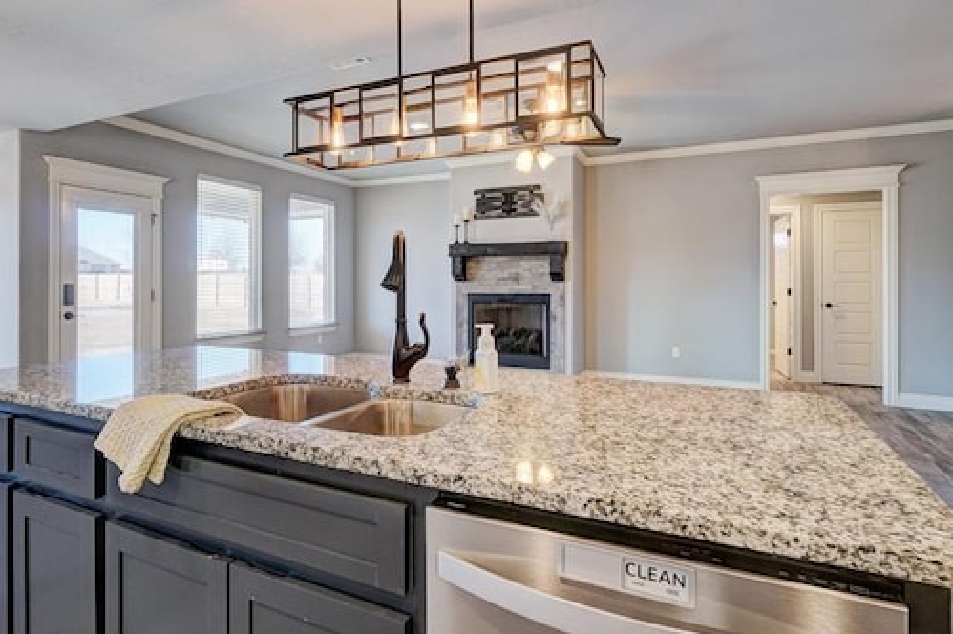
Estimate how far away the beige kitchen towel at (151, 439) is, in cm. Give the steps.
Endpoints: (121, 491), (229, 402)
Real size ≈ 33.1 cm
Size in the image = √((229 − 121)² + (491 − 402)²) = 140 px
Focal length ≈ 570 px
Distance = focal length × real size ÷ size in the image = 570 × 33.1 ÷ 140 = 134.8 cm
